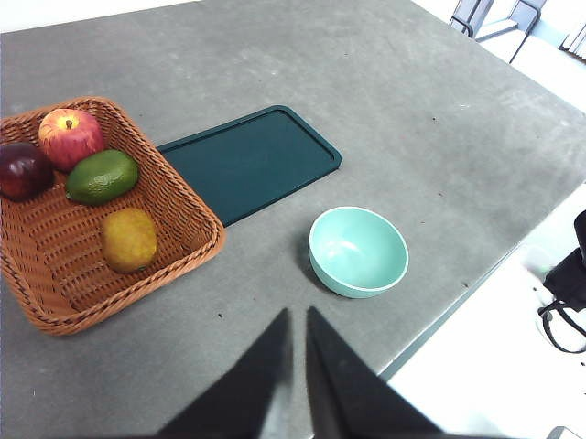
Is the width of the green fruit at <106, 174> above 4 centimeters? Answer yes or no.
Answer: yes
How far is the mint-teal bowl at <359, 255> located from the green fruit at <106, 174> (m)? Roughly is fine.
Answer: about 0.32 meters
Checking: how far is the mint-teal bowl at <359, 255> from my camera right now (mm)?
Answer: about 528 millimeters
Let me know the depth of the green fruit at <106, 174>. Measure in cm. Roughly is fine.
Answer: about 47 centimeters
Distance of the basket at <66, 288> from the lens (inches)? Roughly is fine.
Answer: about 17 inches
